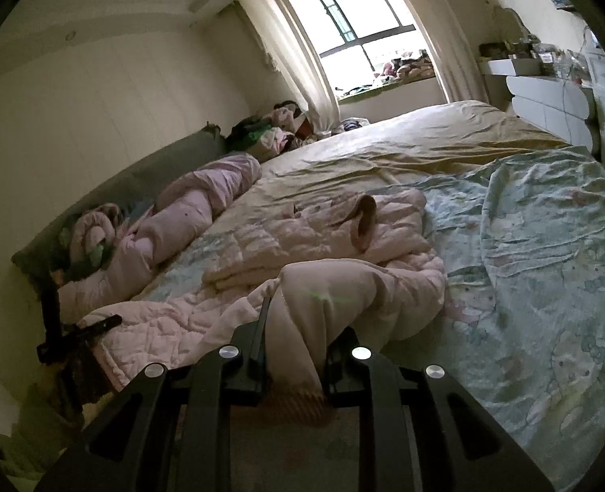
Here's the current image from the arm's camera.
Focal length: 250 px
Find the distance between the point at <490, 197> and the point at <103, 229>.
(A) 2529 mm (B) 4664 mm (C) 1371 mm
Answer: C
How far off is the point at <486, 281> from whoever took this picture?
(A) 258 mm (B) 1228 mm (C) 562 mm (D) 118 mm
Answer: A
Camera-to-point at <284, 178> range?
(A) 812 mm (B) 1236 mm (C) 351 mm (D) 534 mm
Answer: B
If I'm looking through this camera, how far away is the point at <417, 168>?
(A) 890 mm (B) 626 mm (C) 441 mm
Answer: B
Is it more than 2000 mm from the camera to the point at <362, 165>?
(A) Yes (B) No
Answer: B
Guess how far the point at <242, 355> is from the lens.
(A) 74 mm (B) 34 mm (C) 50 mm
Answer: A
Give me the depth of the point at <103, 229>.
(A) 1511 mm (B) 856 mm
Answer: B
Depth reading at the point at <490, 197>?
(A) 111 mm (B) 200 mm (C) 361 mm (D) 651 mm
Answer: C
